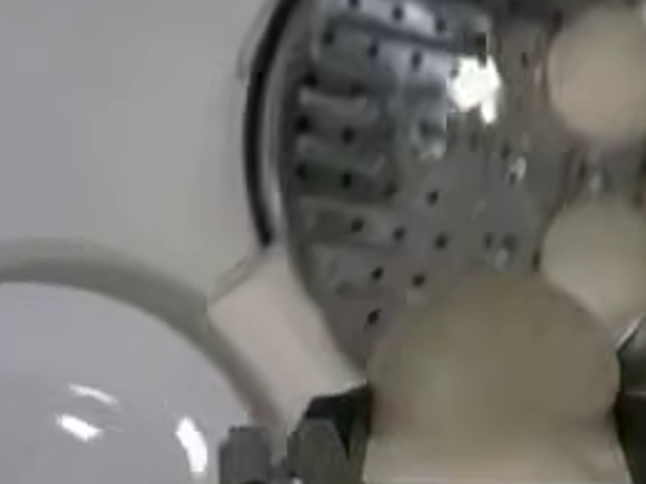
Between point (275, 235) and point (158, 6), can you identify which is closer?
point (275, 235)

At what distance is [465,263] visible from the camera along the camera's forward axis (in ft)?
1.476

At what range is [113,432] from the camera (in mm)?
555

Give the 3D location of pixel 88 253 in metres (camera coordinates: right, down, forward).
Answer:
(-0.144, 0.006, 0.544)

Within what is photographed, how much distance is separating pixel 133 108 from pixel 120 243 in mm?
86

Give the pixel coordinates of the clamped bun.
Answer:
(490, 377)

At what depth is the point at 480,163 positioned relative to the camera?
44.7 cm

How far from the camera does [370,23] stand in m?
0.423

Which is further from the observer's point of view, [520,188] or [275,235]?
[520,188]

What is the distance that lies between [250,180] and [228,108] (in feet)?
0.568

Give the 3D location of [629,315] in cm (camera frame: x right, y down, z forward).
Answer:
(17.3, 4.2, 44.2)

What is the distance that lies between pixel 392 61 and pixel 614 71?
0.128 meters

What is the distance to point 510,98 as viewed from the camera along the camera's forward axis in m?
0.448

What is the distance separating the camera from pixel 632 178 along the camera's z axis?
0.475 meters

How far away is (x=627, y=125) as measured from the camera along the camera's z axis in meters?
0.457

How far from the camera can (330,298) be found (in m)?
0.434

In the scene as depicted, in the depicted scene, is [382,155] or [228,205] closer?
[382,155]

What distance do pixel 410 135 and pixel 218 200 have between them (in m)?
0.172
